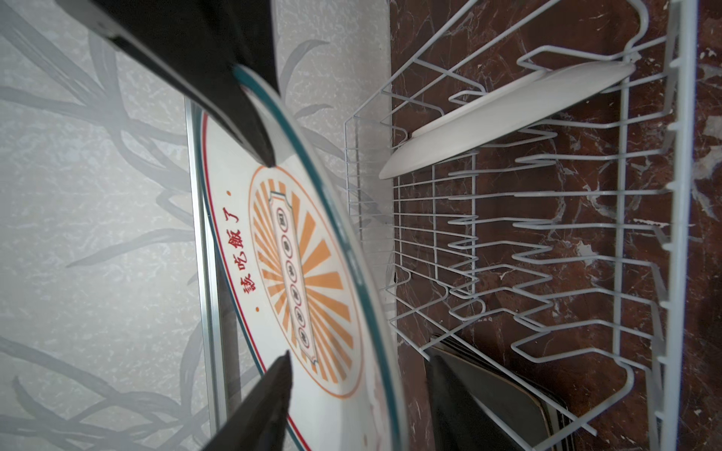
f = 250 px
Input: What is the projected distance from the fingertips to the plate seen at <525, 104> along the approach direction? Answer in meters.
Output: About 0.101 m, forward only.
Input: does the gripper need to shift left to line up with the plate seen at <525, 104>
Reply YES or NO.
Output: NO
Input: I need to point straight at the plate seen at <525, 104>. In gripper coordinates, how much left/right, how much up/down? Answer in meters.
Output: It's 0.100 m to the right and 0.080 m up in the gripper's frame.
